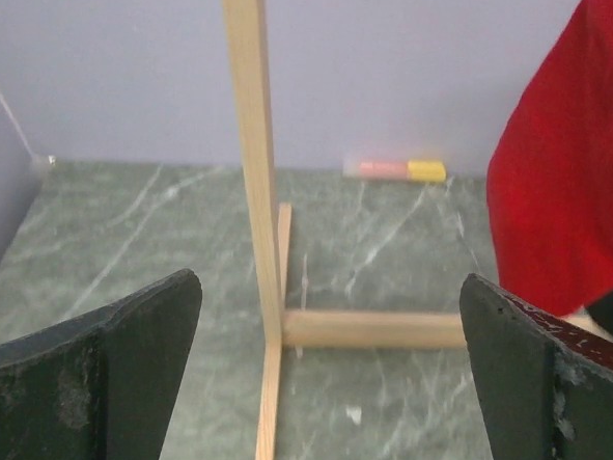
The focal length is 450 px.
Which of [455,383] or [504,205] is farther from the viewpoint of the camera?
[455,383]

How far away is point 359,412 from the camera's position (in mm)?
354

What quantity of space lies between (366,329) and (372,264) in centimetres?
9.3

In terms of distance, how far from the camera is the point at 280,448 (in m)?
0.338

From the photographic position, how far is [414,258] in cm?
44.3

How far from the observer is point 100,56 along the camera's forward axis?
43.5 cm

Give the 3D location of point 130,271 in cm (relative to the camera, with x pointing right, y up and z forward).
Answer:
(-16.3, -3.8, 43.2)

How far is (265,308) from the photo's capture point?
31.8 cm

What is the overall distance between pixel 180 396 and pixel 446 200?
1.079 ft

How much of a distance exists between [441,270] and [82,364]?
0.390 m

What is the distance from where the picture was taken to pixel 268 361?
0.356 meters

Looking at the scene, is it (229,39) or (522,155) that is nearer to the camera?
(229,39)

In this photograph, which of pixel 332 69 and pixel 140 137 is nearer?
pixel 332 69

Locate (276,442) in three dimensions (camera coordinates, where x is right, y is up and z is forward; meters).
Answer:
(-0.022, -0.159, 0.339)

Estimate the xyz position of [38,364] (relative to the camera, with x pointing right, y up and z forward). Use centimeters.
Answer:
(-4.4, -2.2, 7.7)

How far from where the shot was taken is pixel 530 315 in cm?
10.0

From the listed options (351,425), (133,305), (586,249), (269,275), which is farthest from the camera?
(351,425)

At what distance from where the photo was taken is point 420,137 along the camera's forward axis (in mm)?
483

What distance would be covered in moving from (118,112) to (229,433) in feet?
1.105

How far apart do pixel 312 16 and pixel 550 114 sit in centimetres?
28.2

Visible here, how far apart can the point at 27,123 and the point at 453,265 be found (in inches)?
18.58

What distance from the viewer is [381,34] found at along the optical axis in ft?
1.313

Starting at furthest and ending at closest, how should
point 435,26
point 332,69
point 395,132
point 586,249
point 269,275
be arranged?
point 395,132
point 332,69
point 435,26
point 269,275
point 586,249
